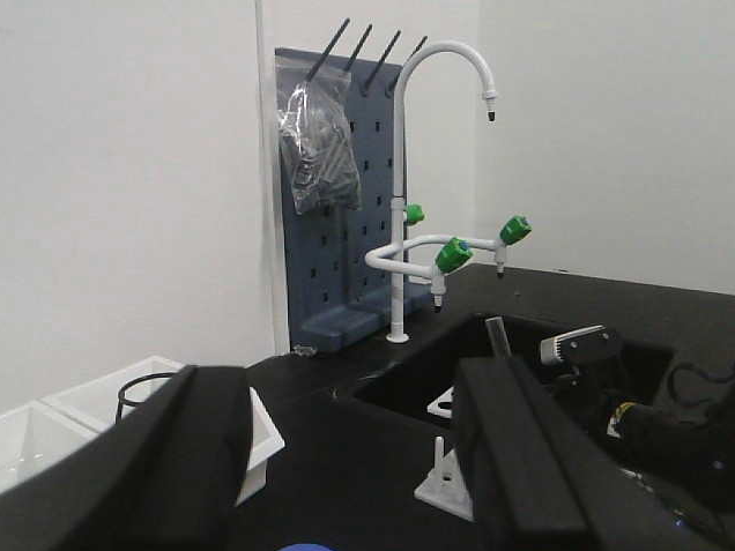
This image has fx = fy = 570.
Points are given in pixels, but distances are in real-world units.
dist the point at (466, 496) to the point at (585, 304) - 82.8 cm
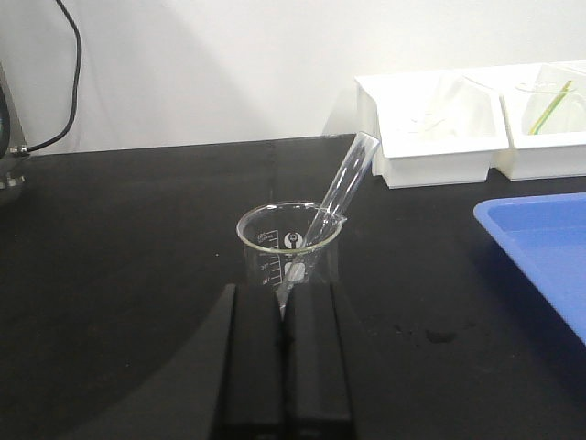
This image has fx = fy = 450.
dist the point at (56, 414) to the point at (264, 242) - 18.7 cm
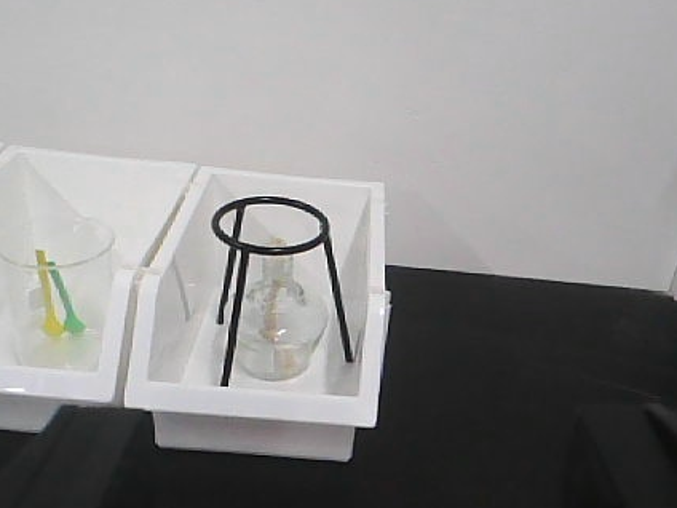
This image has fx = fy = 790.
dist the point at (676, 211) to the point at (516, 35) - 22.6 cm
